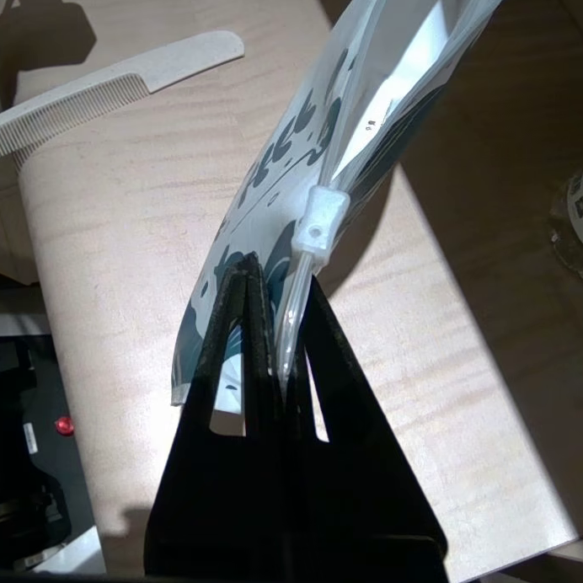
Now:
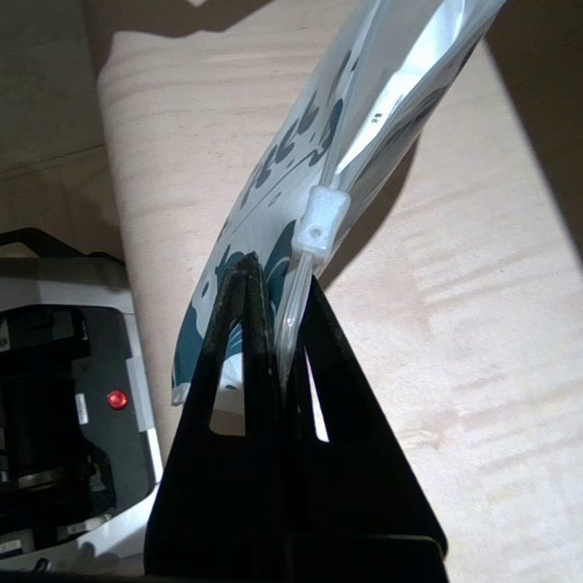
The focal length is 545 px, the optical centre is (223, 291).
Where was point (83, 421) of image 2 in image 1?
[33, 450]
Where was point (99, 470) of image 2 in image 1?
[55, 499]
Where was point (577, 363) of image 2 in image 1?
[444, 343]
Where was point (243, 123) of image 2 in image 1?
[140, 150]
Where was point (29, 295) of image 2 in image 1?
out of view
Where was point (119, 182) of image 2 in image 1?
[29, 211]
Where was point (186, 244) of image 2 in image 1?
[91, 264]
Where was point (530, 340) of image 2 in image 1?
[402, 326]
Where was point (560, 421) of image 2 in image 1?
[431, 395]
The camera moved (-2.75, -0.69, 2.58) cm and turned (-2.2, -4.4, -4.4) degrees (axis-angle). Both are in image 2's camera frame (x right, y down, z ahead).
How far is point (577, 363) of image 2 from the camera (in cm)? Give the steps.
In image 1: (444, 343)
Lens distortion: small
Without the rotation = (444, 343) rotated by (2.2, 4.4, 4.4) degrees = (489, 342)
Parallax in x = 489 - 577 = -88 px
Pixels from centre = 489 - 223 = 266 px
Depth = (focal length · move right - pixels from centre · move ahead) / parallax = (545 · (-2.75) - 266 · 2.58) / (-88) = (-1498.75 - 686.28) / (-88) = -2185.03 / (-88) = 24.8 cm
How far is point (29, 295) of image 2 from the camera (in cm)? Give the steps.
In image 1: out of view, so can't triangulate
Depth ≈ 81.4 cm
